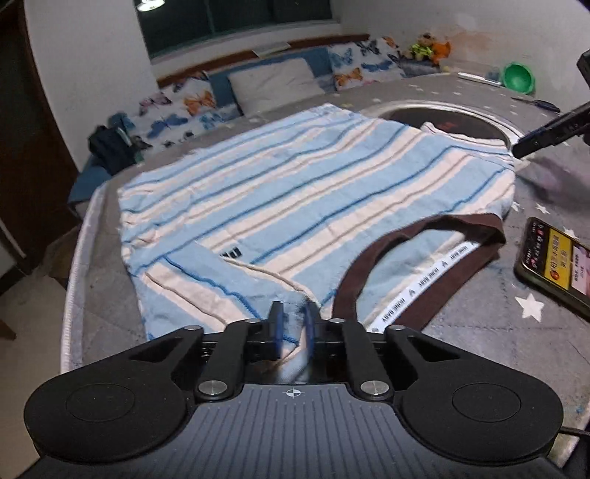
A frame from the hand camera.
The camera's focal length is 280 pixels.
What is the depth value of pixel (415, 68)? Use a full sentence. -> Seen from the camera, pixel (415, 68) lies at a depth of 1717 millimeters.
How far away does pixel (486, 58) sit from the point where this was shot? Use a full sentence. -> From where the picture was taken, pixel (486, 58) is about 1284 millimeters away.
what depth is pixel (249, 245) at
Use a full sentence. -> In this image, the depth of pixel (249, 245) is roughly 230 millimeters.
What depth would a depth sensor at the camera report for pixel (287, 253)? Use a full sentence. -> In camera coordinates, pixel (287, 253) has a depth of 215 millimeters.
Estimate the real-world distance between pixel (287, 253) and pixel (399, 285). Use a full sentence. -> A straight line from pixel (287, 253) to pixel (399, 285) would be 89 millimeters long.
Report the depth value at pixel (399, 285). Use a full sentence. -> In this image, the depth of pixel (399, 285) is roughly 174 millimeters.
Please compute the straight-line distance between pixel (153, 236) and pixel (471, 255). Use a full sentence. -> Measured in 3D, the distance from pixel (153, 236) to pixel (471, 255) is 293 millimeters.
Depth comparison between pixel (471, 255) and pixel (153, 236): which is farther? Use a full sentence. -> From the camera's viewpoint, the farther of pixel (471, 255) and pixel (153, 236) is pixel (153, 236).
